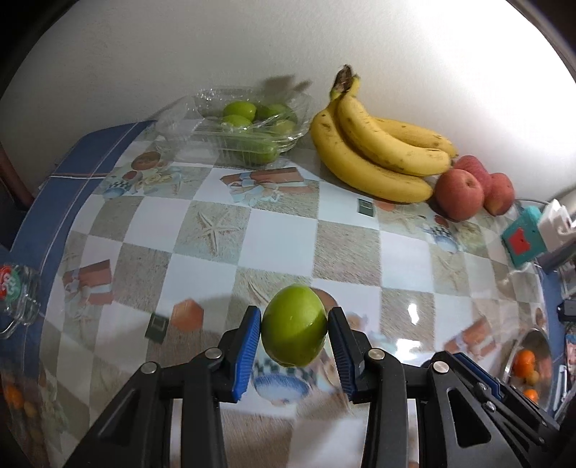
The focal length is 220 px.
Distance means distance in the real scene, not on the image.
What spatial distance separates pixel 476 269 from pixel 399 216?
13.7 centimetres

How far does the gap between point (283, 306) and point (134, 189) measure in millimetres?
247

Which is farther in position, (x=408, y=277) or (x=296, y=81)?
(x=296, y=81)

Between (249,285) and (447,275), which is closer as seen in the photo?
(249,285)

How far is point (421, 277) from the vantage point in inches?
8.05

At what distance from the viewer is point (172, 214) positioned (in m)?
0.208

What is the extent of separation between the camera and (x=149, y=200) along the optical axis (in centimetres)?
21.3

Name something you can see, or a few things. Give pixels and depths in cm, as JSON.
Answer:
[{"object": "green fruit", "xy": [294, 324], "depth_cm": 11.0}]

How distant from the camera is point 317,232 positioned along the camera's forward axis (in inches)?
8.51

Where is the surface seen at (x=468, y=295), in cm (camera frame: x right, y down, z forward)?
(21.3, 5.0, 20.0)

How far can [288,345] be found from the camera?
4.19 inches

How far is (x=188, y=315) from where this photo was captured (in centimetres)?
16.9

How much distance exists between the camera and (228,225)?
20.9 cm

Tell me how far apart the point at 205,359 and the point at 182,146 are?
0.290 m

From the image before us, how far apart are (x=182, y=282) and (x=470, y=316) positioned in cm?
31.2

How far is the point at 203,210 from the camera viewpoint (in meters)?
0.213

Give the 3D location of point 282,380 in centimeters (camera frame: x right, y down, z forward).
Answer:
(-0.7, 10.0, 15.5)

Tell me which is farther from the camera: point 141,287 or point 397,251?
point 397,251
